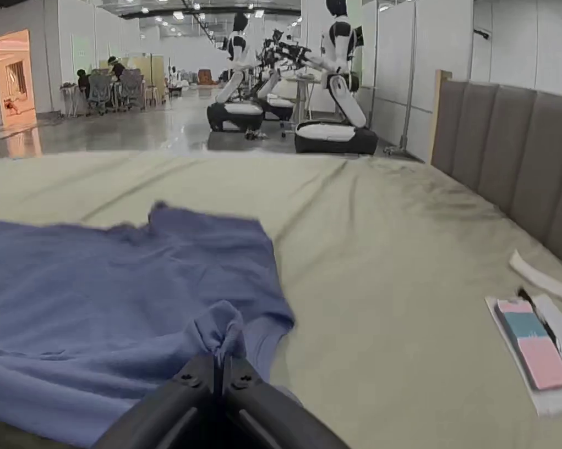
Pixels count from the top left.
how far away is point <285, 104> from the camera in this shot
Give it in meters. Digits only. 5.016
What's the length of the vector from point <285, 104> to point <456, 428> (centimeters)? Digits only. 526.1
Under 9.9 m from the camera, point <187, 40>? Yes
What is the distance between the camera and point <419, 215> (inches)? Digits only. 27.0
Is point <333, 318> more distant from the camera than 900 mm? No
